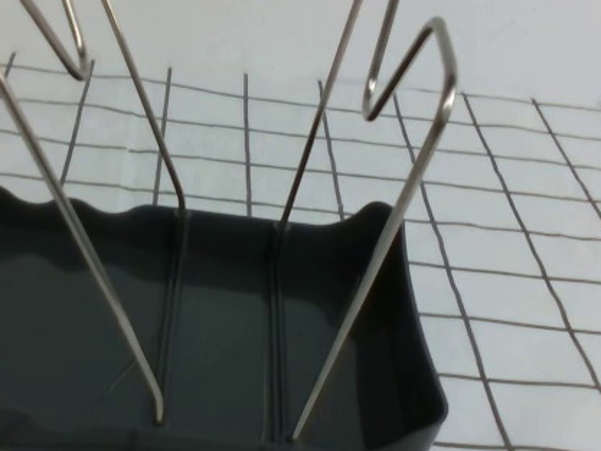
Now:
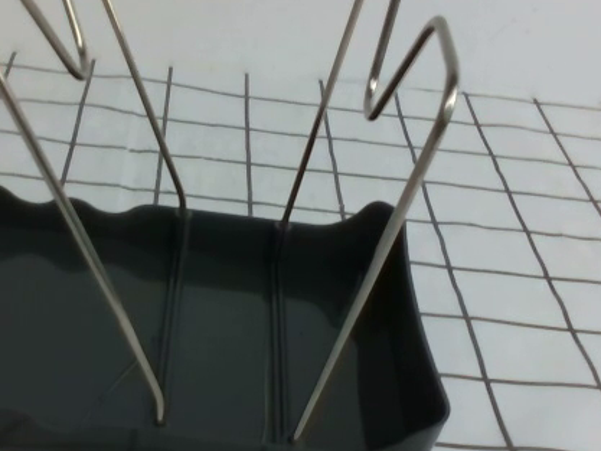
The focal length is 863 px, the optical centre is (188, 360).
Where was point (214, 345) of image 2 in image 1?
[213, 345]
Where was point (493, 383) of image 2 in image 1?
[491, 383]
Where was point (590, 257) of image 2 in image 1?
[588, 257]
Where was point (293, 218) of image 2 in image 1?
[292, 218]
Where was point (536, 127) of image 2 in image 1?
[535, 127]
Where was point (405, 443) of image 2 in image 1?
[403, 442]
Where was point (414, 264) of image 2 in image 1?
[413, 264]
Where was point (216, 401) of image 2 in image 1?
[216, 401]
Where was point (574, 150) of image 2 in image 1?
[572, 151]
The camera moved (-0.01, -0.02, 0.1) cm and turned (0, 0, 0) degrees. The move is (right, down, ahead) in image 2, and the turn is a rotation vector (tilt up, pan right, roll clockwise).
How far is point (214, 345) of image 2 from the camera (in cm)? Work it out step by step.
In image 1: (213, 345)
Lens distortion: small
Without the rotation = (213, 345) rotated by (0, 0, 0) degrees = (213, 345)
Shift in x = 213 − 214 = -1 px, too small to triangulate
Depth by eye ≈ 36.6 cm
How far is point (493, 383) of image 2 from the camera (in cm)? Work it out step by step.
In image 1: (491, 383)
Lens distortion: small
Without the rotation = (491, 383) rotated by (0, 0, 0) degrees = (491, 383)
Shift in x = 491 − 493 = -2 px, too small to triangulate
Depth by eye ≈ 36.7 cm
